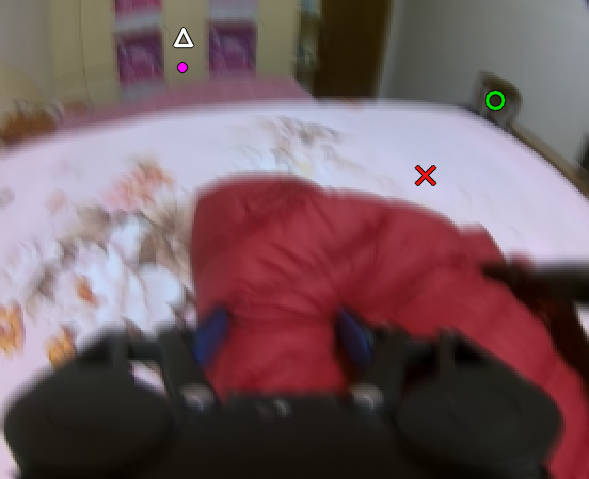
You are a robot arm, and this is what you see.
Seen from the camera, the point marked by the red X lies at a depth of 0.38 m.
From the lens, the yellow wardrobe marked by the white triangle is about 1.71 m away.
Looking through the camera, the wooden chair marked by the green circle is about 1.63 m away.
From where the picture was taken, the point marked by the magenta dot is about 1.89 m away.
